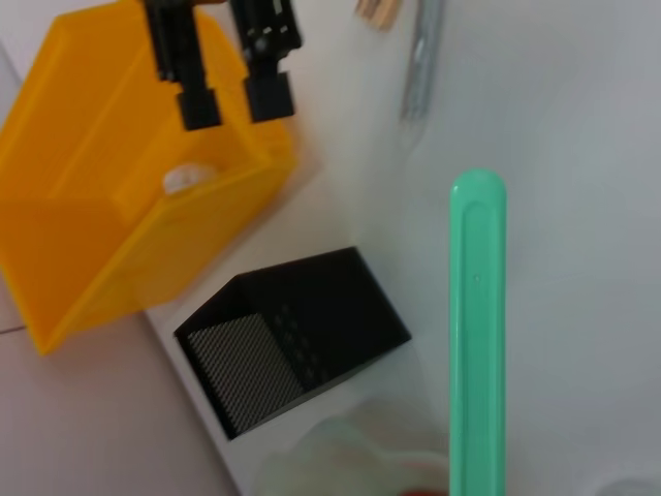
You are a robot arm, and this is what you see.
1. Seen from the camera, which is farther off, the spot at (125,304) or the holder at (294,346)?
The spot at (125,304) sits farther back.
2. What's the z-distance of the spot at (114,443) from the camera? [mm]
Estimated at 484 millimetres.
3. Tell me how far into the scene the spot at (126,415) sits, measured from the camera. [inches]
The depth is 19.8 inches.
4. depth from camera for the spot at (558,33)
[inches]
Its depth is about 12.4 inches.
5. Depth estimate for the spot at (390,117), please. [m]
The spot at (390,117) sits about 0.380 metres away.
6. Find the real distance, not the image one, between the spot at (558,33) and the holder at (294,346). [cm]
About 20.5 centimetres apart.
